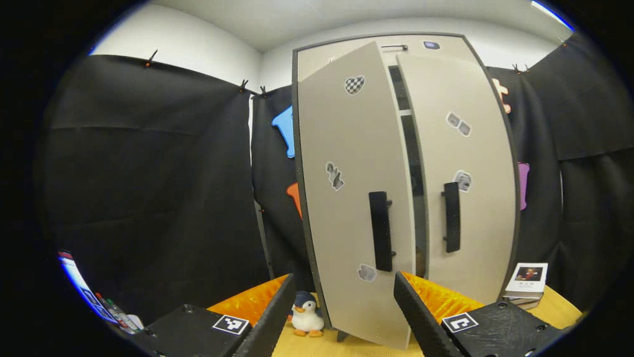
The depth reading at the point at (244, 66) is 1545mm.
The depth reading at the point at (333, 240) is 386mm.
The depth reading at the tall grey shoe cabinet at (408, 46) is 394mm.
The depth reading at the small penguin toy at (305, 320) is 553mm.
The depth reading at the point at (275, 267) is 1097mm.
